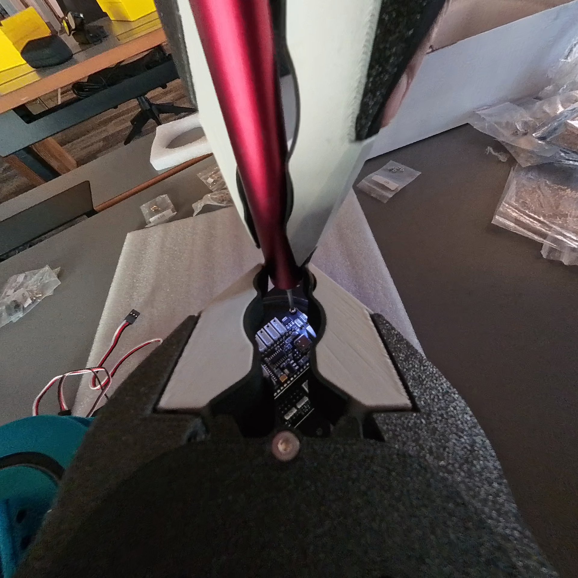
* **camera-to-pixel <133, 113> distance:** 241.0 centimeters.
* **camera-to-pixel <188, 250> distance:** 27.1 centimeters.
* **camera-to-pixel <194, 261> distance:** 26.1 centimeters.
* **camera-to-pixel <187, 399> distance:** 6.5 centimeters.
